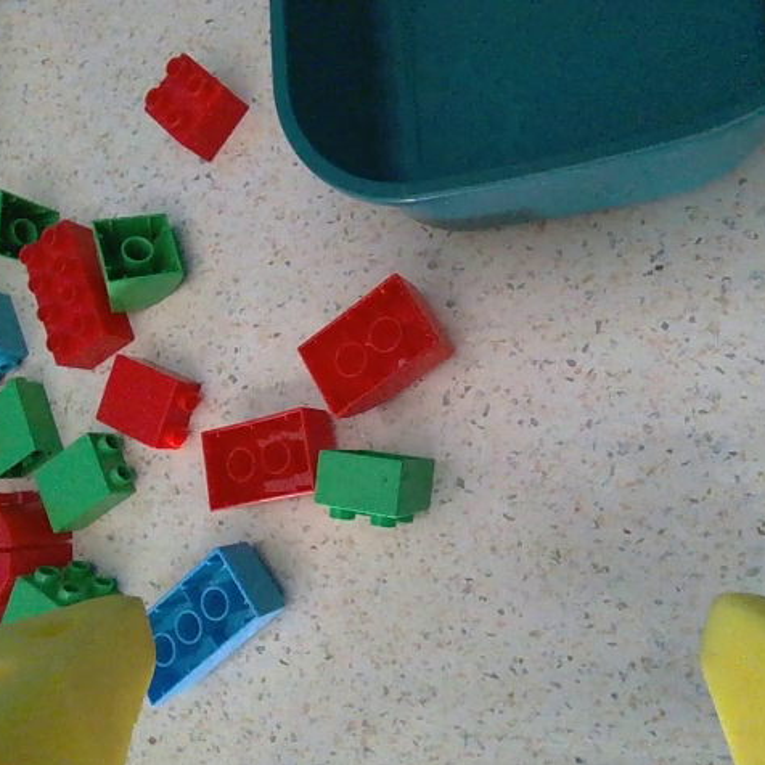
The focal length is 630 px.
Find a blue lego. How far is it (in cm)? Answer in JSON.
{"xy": [229, 598], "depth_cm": 23.7}
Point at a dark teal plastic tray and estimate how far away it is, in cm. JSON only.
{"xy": [468, 113], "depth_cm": 24.1}
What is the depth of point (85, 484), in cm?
27.8
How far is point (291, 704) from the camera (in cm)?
24.9
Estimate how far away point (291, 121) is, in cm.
19.3
